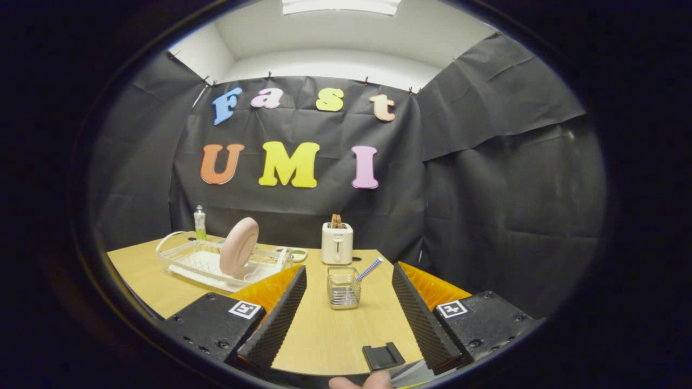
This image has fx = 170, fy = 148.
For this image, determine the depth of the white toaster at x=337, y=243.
64.1 cm
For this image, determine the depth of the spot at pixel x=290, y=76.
97.6 cm
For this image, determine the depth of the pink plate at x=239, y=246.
34.9 cm
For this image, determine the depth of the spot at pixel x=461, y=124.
72.6 cm
